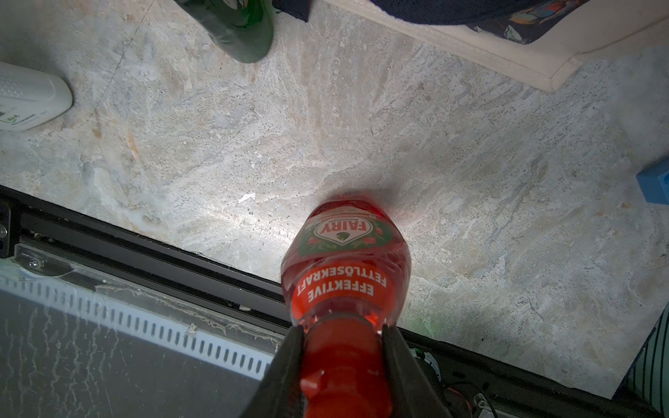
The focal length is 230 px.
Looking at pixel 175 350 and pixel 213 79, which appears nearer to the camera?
pixel 213 79

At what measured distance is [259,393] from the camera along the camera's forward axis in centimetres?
6.0

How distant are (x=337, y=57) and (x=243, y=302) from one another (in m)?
0.286

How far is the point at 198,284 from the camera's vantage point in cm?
29.2

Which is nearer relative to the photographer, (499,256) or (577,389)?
(499,256)

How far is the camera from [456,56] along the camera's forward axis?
0.780 feet

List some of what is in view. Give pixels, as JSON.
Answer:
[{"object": "red bottle", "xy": [346, 261]}]

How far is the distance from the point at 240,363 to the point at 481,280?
1.034ft

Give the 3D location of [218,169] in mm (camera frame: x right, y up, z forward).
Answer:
(-141, 40, 270)

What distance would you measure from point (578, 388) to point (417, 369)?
0.396 metres

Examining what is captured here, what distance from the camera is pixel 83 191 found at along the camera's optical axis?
0.921ft

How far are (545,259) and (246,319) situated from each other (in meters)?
0.362

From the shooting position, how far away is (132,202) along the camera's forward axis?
28.0cm

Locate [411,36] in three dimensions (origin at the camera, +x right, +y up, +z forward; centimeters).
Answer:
(7.1, 16.0, 23.6)

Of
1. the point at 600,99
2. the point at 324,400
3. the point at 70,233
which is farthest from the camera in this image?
the point at 70,233

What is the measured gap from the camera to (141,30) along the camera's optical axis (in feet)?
0.820

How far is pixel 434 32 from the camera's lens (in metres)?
0.232

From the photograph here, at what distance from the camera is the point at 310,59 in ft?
0.806
